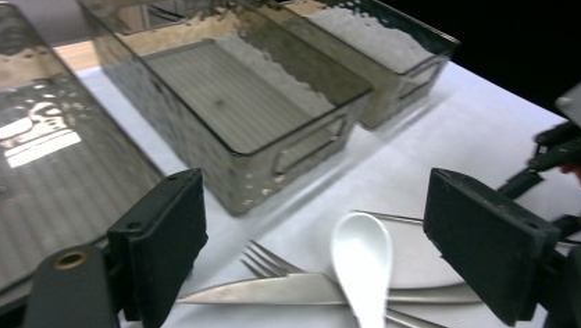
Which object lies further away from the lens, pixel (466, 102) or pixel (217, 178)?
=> Pixel (466, 102)
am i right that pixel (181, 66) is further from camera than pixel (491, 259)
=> Yes
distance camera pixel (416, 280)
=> 236 mm
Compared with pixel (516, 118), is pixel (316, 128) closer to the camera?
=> Yes
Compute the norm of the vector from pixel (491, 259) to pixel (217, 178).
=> 190 mm
